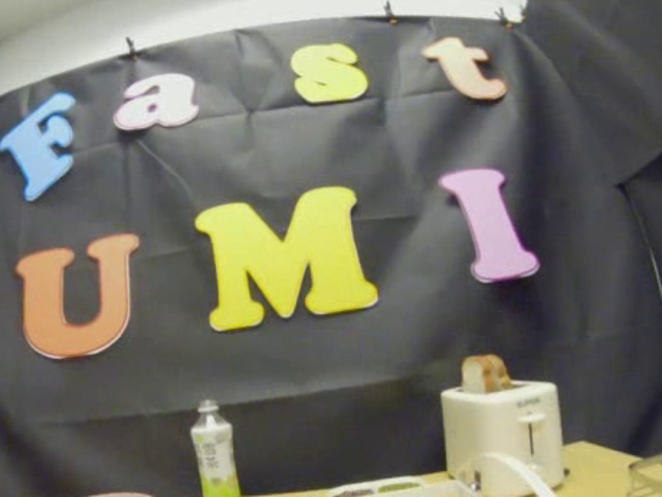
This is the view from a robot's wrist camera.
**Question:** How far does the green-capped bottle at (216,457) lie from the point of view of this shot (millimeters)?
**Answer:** Close to 557 mm.

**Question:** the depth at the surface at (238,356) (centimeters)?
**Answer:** Its depth is about 87.7 cm.

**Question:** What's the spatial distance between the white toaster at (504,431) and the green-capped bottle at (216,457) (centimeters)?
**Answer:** Around 39.2 cm.

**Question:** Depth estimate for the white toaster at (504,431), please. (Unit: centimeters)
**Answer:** About 51.9 cm from the camera.

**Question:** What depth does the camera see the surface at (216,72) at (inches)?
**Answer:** About 45.3 in.

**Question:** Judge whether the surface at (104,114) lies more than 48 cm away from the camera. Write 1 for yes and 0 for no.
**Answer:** 1

